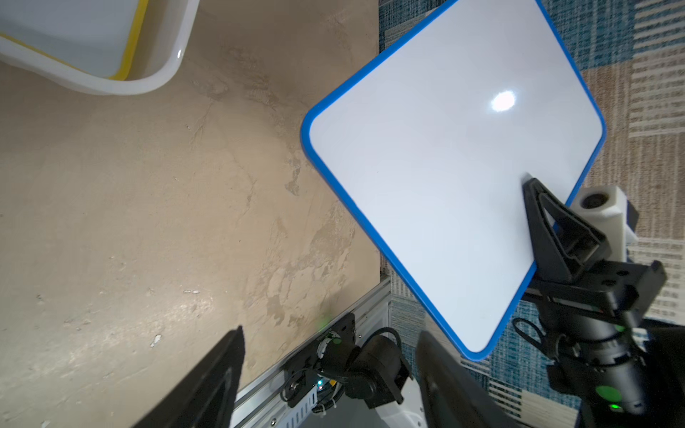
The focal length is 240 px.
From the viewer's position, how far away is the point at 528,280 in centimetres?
21.1

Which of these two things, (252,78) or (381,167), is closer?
(381,167)

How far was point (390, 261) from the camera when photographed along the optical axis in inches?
6.10

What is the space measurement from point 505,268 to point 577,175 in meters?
0.146

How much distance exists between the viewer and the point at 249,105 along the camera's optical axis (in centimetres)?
31.7

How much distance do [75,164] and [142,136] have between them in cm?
5.3

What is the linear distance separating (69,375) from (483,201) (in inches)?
14.16

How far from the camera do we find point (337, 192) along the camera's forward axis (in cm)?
14.1

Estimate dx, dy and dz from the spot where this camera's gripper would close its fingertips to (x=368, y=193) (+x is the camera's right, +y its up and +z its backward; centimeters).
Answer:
(2.2, 5.9, -5.4)

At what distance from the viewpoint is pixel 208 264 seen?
0.919ft

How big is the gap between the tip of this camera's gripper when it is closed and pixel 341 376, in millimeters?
358

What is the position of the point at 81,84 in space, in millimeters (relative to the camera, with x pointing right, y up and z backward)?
(-169, 78, -162)

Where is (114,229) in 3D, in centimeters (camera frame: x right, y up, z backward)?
(-19.3, -1.8, -21.3)

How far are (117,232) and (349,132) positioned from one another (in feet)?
0.734

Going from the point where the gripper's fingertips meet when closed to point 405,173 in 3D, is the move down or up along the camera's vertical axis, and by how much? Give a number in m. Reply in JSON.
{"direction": "up", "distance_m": 0.072}

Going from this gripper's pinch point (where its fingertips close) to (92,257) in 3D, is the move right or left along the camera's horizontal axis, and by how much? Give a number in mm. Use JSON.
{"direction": "left", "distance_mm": 202}

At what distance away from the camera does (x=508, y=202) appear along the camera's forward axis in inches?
8.05

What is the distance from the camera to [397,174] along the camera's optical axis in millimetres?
159

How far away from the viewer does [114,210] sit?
21.3 centimetres

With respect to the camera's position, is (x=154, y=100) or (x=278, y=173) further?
(x=278, y=173)

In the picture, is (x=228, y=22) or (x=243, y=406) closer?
(x=228, y=22)

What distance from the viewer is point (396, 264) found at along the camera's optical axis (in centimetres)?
15.5

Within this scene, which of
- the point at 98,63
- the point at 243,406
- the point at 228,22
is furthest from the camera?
the point at 243,406

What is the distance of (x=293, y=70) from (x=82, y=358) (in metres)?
0.392

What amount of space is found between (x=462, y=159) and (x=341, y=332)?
417mm

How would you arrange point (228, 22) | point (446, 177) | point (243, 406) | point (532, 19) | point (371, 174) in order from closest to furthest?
1. point (371, 174)
2. point (446, 177)
3. point (532, 19)
4. point (228, 22)
5. point (243, 406)

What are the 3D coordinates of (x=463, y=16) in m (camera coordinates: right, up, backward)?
(0.105, 0.142, -0.190)
